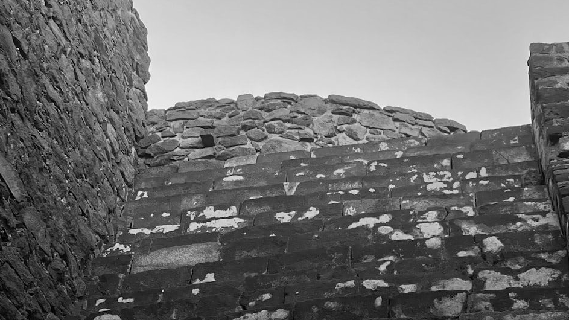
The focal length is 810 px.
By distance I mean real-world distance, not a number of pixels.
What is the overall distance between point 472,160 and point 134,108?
291cm

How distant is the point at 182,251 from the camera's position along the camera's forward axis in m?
5.34

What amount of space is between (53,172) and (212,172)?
1785mm

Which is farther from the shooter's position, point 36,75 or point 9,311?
point 36,75

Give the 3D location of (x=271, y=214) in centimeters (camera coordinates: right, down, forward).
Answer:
(-9, 38, 567)

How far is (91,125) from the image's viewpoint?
580 cm

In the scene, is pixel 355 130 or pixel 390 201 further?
pixel 355 130

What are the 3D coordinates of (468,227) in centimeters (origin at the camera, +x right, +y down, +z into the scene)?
(114, 42, 497)

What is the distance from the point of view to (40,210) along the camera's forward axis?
15.5ft

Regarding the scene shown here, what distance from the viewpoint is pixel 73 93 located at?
18.4 feet

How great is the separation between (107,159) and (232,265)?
1530 millimetres

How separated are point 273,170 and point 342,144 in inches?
37.2

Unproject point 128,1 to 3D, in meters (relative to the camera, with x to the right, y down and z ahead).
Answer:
(-1.46, -1.48, 7.51)

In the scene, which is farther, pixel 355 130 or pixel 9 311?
pixel 355 130

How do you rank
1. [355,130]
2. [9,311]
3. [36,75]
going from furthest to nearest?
[355,130], [36,75], [9,311]

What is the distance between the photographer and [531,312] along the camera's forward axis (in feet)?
13.3

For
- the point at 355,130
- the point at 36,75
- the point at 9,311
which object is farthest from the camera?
the point at 355,130

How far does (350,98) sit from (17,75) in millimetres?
3687

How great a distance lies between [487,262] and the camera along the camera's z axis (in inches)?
181

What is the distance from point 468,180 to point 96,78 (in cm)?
288

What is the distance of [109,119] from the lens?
20.5 feet

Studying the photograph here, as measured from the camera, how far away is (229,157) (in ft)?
22.8

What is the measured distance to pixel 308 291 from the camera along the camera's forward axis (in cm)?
463
